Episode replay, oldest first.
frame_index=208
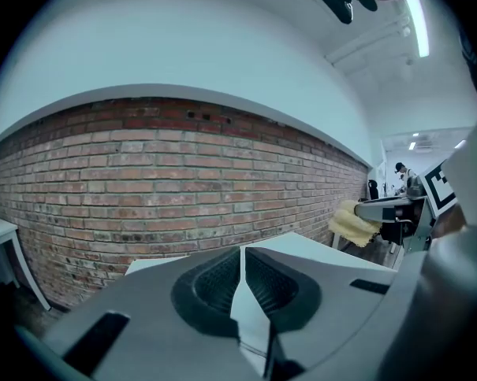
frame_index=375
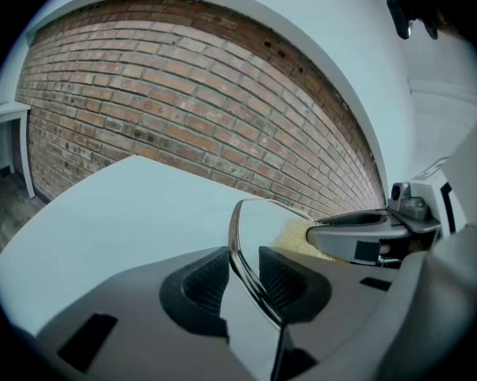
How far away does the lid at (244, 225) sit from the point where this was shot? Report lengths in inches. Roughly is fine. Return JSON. {"answer_in": 11}
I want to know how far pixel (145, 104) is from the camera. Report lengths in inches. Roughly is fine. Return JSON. {"answer_in": 13}
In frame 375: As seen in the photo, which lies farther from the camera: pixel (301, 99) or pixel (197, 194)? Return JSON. {"answer": "pixel (301, 99)"}
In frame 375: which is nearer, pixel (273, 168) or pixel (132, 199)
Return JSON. {"answer": "pixel (132, 199)"}
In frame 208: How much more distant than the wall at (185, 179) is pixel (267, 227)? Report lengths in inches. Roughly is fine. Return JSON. {"answer_in": 8}
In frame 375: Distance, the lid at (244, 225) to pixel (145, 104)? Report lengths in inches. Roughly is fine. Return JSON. {"answer_in": 22}
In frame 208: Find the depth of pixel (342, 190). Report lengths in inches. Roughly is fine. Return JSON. {"answer_in": 45}
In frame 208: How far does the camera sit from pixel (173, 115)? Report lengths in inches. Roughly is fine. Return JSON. {"answer_in": 18}
